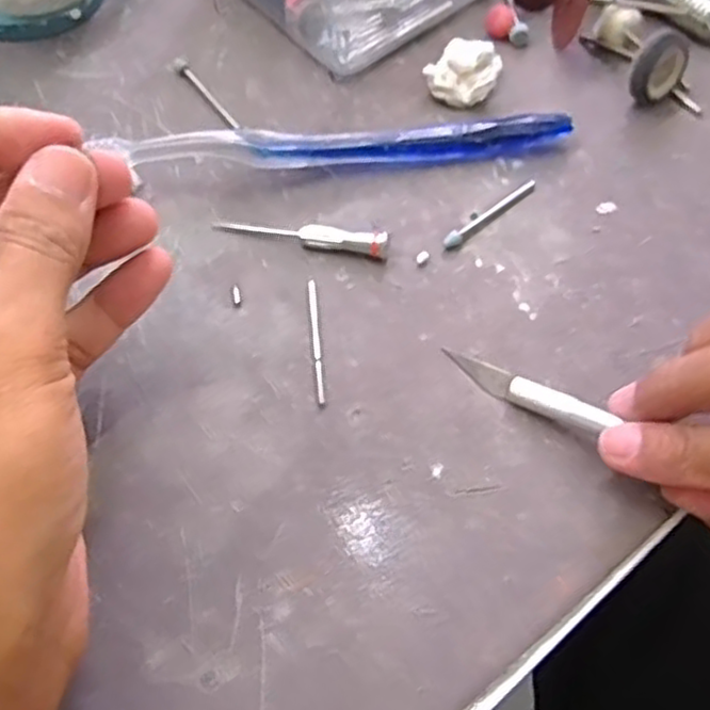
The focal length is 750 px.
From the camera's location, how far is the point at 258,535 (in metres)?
0.211

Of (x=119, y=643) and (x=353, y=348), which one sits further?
(x=353, y=348)

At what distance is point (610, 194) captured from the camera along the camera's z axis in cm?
27.0

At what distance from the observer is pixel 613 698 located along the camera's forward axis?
52.8 cm

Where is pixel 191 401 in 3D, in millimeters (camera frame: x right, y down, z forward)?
(-50, 15, 230)

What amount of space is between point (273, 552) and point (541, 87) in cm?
20.1

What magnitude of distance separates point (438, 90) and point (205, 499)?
0.567ft

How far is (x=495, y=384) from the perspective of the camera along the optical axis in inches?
9.12

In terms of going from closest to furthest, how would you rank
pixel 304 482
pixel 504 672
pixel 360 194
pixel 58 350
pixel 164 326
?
pixel 58 350 < pixel 504 672 < pixel 304 482 < pixel 164 326 < pixel 360 194

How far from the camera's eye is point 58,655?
16.0cm

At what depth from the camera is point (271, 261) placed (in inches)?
10.05

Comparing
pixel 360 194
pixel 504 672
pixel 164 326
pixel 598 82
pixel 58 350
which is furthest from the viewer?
pixel 598 82

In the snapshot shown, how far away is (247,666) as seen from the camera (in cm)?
19.4

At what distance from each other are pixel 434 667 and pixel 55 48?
0.269 metres

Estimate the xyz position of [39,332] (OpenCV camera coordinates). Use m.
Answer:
(-0.067, -0.004, 0.160)

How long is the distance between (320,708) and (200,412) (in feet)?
0.301

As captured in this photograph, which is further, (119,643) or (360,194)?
(360,194)

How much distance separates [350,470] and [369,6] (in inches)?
7.36

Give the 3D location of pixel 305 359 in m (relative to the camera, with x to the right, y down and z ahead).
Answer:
(-0.016, 0.002, 0.237)

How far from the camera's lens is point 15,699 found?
145 mm

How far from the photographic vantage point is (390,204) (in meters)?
0.268

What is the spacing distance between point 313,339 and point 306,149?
0.235 ft

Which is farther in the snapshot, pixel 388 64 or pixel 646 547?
pixel 388 64
